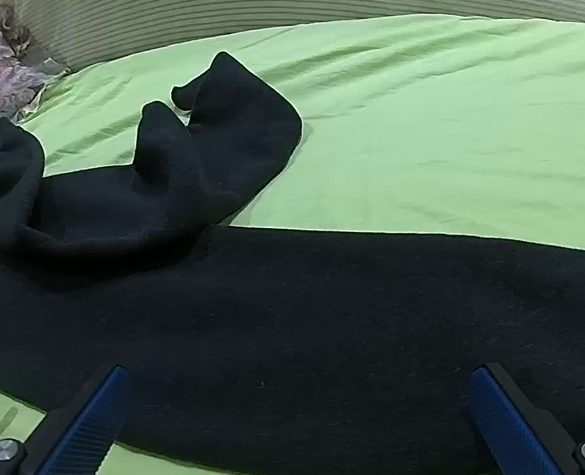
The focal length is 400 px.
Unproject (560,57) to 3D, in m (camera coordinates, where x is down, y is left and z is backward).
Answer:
(-0.212, -0.308, -0.356)

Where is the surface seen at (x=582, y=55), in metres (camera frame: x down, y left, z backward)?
(-0.222, -0.346, -0.354)

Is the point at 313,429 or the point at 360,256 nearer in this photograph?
the point at 313,429

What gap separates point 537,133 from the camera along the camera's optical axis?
0.255m

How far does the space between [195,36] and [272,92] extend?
33.9cm

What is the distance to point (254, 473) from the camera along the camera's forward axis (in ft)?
0.403

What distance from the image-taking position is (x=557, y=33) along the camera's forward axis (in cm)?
39.5

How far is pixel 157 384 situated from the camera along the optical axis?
0.154m

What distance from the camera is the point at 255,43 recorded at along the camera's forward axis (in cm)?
46.8

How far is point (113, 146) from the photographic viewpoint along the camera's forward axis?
343 mm

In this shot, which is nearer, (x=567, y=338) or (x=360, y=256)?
(x=567, y=338)

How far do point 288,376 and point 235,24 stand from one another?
55.2 centimetres

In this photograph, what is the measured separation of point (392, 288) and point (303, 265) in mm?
43

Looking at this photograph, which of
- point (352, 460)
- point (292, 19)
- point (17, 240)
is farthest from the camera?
point (292, 19)

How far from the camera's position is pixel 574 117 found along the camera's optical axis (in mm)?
269

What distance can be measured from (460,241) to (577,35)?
469mm

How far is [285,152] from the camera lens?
0.907 feet

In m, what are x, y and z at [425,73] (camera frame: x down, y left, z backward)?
(-0.161, -0.129, -0.355)

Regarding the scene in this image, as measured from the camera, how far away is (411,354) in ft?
0.461

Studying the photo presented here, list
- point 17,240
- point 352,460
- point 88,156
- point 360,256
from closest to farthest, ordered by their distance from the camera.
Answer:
point 352,460 → point 360,256 → point 17,240 → point 88,156

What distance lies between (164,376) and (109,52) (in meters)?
0.636

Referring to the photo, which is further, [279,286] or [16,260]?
[16,260]

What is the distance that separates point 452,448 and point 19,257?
27.8cm
